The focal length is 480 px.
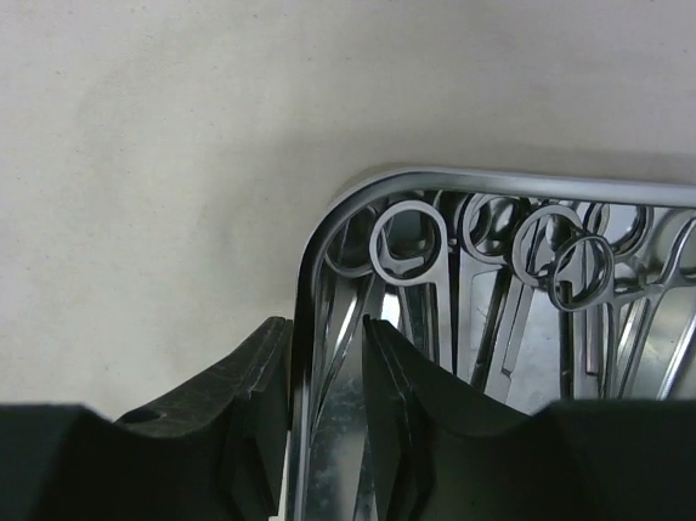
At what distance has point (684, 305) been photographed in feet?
0.596

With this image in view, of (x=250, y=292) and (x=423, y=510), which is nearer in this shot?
(x=423, y=510)

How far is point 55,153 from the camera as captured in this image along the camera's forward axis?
0.463ft

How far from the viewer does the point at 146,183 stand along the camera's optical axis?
14.7 cm

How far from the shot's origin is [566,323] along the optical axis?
0.179 metres

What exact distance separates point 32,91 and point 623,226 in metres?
0.193

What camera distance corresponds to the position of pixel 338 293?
166 millimetres

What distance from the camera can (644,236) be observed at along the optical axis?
168mm

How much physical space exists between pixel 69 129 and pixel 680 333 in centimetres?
22.7

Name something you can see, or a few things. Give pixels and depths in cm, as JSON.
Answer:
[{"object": "shiny steel tray", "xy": [550, 179], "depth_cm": 15.3}]

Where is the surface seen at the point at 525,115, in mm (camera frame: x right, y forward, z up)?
(55, 150, 45)

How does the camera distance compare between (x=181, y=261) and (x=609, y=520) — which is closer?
(x=609, y=520)

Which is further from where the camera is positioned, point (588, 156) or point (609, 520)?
point (588, 156)

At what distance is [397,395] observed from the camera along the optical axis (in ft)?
0.274

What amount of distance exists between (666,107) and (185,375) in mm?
186

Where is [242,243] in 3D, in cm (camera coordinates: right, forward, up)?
(-3.5, 15.7, 0.6)

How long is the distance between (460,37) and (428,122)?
0.025 metres

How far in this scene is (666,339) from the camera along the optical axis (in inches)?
7.36
